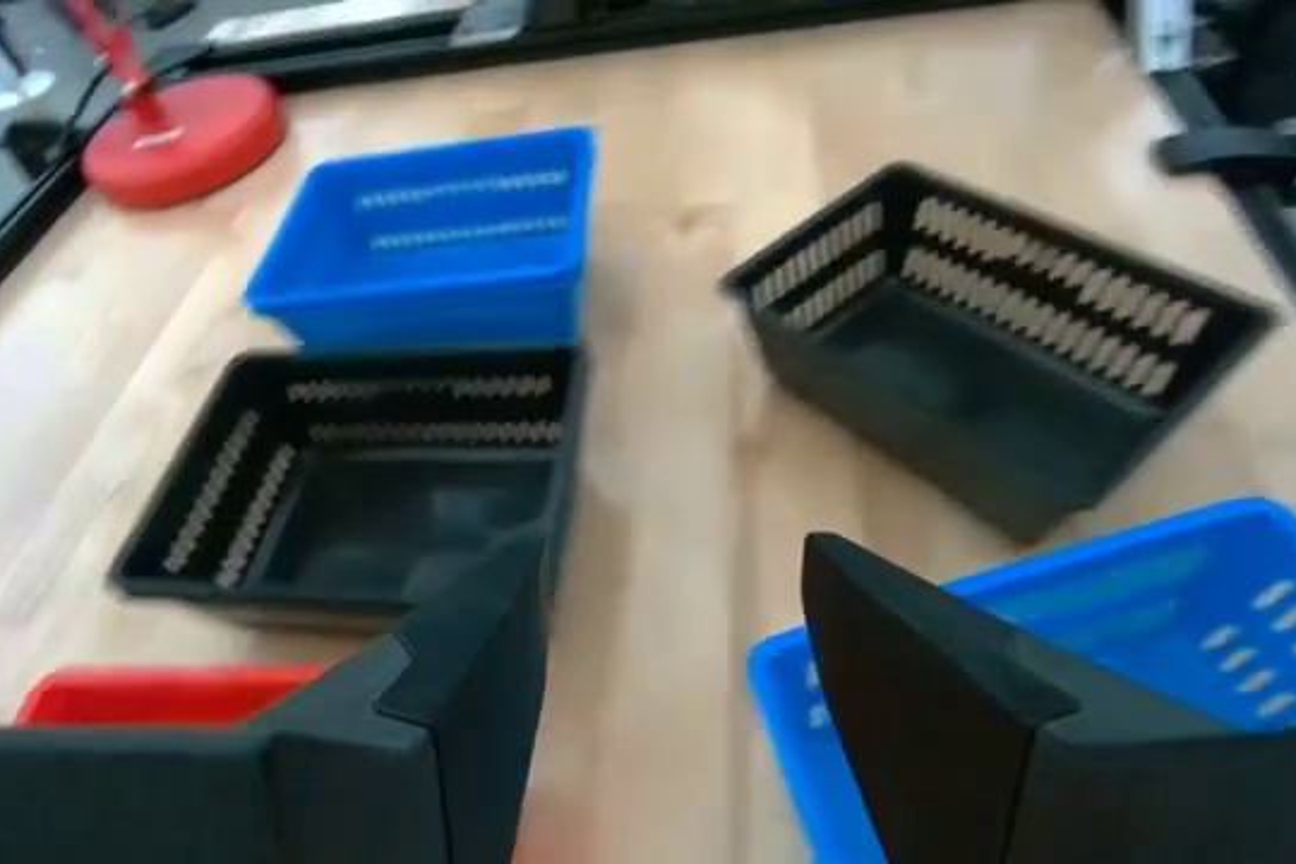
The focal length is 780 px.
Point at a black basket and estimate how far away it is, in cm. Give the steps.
Location: (994, 344)
Opposite edges: (895, 456), (1049, 224)
Apparent size = √((1049 - 895)² + (456 - 224)²) = 278 px
Actual size ≈ 11.1 cm
Distance = focal length · actual size / apparent size = 780 · 11.1 / 278 = 31.1 cm
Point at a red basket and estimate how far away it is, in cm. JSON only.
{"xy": [195, 697], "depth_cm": 22.1}
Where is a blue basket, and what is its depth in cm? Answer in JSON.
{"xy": [430, 241], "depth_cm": 43.2}
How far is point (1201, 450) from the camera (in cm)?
29.0
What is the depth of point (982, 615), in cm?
7.8
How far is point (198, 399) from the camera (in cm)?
40.5
